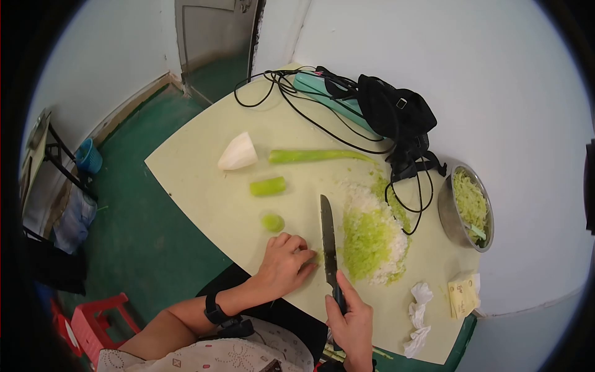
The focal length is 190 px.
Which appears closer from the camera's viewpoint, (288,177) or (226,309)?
(226,309)

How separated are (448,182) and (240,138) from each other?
1.847ft

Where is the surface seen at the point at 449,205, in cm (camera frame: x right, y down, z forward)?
(37.6, 4.9, 41.4)

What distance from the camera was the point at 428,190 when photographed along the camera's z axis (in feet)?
1.592

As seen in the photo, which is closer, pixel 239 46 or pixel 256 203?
pixel 256 203

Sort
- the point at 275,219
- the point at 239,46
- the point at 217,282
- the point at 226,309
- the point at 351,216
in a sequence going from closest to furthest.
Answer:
the point at 226,309, the point at 275,219, the point at 351,216, the point at 217,282, the point at 239,46

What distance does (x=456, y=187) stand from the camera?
1.502ft

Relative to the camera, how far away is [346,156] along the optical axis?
0.454m

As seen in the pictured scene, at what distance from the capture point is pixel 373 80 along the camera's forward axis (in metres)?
0.324

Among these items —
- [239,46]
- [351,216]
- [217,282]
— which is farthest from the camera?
[239,46]

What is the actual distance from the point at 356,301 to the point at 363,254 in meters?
0.128

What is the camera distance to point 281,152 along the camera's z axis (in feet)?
1.265

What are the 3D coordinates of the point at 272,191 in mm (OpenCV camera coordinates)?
(-71, 7, 354)

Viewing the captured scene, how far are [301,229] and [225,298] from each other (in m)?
0.189

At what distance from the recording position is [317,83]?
1.612ft

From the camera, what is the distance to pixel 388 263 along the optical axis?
0.340m

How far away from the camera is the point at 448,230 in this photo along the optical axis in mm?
420

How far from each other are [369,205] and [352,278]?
15.2 centimetres

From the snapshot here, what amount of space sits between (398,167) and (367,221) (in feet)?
0.633

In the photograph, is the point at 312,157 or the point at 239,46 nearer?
the point at 312,157

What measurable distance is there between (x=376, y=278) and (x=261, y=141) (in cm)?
39.0

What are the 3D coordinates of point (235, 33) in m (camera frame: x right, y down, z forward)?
(-0.321, -0.667, 0.575)

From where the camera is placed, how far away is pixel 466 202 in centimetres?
42.9
